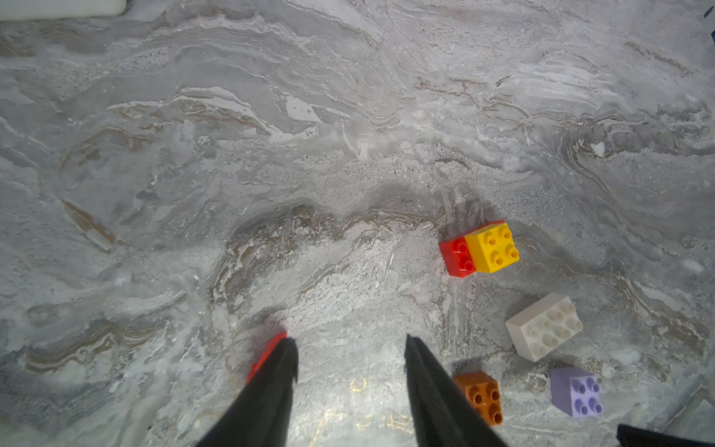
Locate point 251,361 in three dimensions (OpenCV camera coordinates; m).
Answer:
(-0.079, 0.111, 0.198)

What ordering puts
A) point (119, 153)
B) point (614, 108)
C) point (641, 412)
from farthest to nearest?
point (614, 108) → point (641, 412) → point (119, 153)

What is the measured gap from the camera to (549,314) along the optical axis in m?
0.235

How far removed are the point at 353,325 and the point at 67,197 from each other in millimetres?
241

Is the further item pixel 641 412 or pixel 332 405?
pixel 641 412

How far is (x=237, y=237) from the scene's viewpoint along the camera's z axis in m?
0.208

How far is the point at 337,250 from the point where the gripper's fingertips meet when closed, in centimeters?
13.0

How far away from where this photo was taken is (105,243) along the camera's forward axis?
19.0 cm

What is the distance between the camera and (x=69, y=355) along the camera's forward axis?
17.6 cm

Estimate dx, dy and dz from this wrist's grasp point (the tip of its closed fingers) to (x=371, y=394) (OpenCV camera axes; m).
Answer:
(0.017, 0.095, 0.117)

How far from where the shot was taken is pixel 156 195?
7.91 inches

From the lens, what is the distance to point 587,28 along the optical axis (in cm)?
33.2

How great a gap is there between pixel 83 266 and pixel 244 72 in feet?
0.633

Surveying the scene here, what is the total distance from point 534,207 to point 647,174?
18.1 cm

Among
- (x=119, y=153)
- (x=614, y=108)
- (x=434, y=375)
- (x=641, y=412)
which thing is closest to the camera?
(x=434, y=375)

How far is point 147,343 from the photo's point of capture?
0.611 ft

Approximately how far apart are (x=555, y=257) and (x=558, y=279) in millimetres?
22

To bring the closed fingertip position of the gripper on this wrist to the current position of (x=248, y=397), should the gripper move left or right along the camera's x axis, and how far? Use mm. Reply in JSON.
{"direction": "left", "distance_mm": 28}

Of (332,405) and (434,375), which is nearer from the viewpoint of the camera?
(434,375)

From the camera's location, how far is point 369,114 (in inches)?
9.80

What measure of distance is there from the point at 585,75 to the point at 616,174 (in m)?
0.124

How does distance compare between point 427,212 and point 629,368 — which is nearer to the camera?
point 427,212

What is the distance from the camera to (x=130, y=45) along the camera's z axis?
0.213m

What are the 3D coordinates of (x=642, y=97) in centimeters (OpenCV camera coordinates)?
(38.8, -14.2, 33.3)

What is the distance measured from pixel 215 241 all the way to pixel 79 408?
135 millimetres

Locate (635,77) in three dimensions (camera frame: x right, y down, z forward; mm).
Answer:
(384, -170, 337)

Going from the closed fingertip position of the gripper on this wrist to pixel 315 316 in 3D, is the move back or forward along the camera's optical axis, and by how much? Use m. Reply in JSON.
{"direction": "forward", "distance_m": 0.117}
